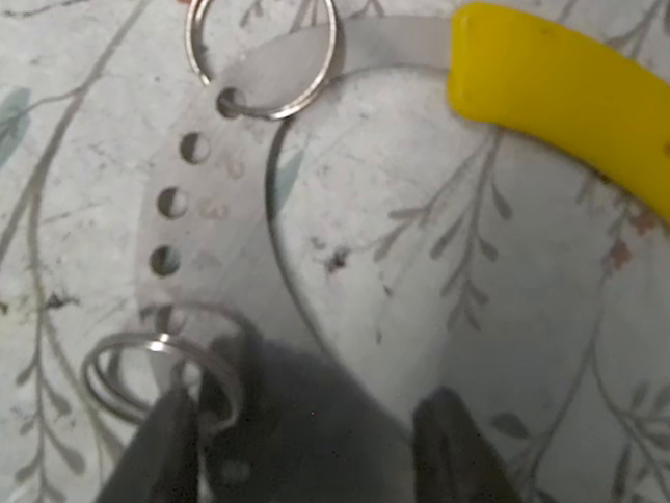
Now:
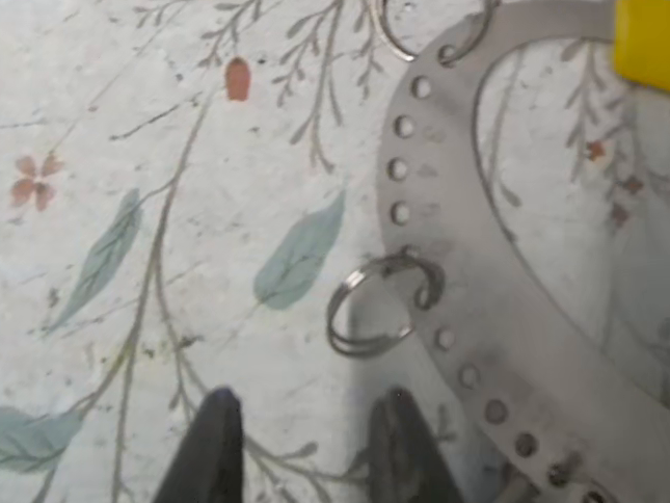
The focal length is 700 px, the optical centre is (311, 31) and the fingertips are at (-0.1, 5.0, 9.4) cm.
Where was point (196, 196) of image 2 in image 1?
[107, 117]
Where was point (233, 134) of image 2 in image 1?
[173, 47]
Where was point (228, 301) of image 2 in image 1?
[122, 261]
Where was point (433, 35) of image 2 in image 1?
out of view
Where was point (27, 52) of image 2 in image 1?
out of view
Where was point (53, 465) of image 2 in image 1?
out of view
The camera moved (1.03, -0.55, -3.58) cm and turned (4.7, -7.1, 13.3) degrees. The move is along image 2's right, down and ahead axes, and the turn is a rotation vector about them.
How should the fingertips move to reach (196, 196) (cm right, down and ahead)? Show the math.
Match in image 1: (107, 117)
Lens distortion: small
Corrected for the turn = (107, 117) rotated by (-4.7, 7.1, -13.3) degrees = (226, 207)
Shift in x = 226 - 196 = 30 px
Pixels from centre = 226 - 311 = -85 px
Depth = (focal length * move right - pixels from centre * move ahead) / shift = (700 * 1.03 - (-85) * (-3.58)) / 30 = (721 - 304.3) / 30 = 416.7 / 30 = 13.9 cm
Right of the camera ~ -2.3 cm
Down from the camera ~ 3.1 cm
From the fingertips = (right, down, depth) - fingertips = (-2.3, 3.1, 13.9) - (-0.1, 5.0, 9.4) = (-2.2, -1.9, 4.5) cm
Would the fingertips close on that exact spot? no
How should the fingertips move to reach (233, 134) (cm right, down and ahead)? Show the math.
Match in image 1: (173, 47)
Lens distortion: small
Corrected for the turn = (173, 47) rotated by (-4.7, 7.1, -13.3) degrees = (274, 125)
Shift in x = 274 - 233 = 41 px
Pixels from centre = 274 - 311 = -37 px
Depth = (focal length * move right - pixels from centre * move ahead) / shift = (700 * 1.03 - (-37) * (-3.58)) / 41 = (721 - 132.46) / 41 = 588.54 / 41 = 14.4 cm
Right of the camera = (x - centre x) * depth / focal length = (233 - 311) * 14.4 / 700 = -1.6 cm
Down from the camera = (y - centre y) * depth / focal length = (134 - 31) * 14.4 / 700 = 2.1 cm
From the fingertips = (right, down, depth) - fingertips = (-1.6, 2.1, 14.4) - (-0.1, 5.0, 9.4) = (-1.5, -2.9, 5.0) cm
Would the fingertips close on that exact spot? no
